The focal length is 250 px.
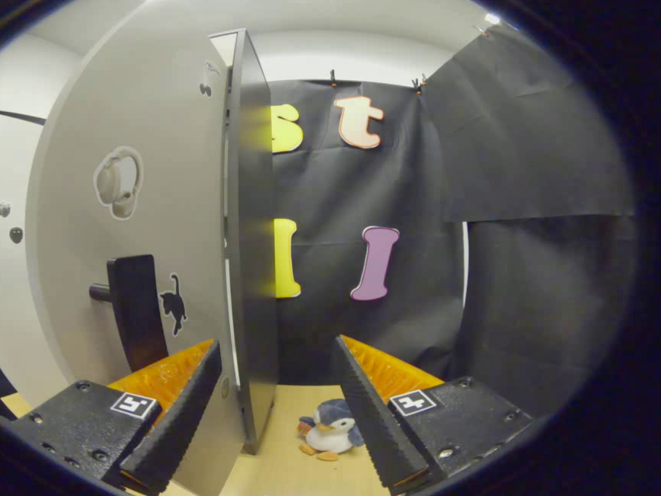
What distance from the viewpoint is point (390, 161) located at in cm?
83.3

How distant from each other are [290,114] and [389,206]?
531 millimetres

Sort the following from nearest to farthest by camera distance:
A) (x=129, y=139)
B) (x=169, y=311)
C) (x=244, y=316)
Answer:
1. (x=129, y=139)
2. (x=169, y=311)
3. (x=244, y=316)

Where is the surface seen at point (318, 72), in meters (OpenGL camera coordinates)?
(0.015, 0.874, -0.815)

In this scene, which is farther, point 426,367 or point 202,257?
point 426,367

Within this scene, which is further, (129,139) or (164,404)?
(129,139)

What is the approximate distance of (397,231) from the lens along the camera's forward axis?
840 millimetres

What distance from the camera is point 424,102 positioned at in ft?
2.635

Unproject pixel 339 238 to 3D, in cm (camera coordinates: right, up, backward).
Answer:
(3.1, 3.7, -82.7)

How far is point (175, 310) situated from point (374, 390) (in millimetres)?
173

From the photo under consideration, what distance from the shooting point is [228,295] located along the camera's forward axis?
0.293 metres

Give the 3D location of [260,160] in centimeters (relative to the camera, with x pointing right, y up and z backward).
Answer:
(-12.4, 18.9, -42.2)

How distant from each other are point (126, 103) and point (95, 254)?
12.1 cm

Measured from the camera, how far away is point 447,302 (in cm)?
83.9

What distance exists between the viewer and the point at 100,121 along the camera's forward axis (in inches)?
2.95

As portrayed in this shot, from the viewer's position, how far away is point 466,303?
0.755 m

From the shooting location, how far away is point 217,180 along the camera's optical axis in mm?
262

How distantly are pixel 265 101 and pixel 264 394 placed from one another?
2.453ft

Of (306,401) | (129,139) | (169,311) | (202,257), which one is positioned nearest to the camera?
(129,139)

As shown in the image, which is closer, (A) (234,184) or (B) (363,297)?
(A) (234,184)

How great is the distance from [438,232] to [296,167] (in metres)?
0.573

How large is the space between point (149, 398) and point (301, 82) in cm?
112.9

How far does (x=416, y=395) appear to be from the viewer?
7.6 centimetres
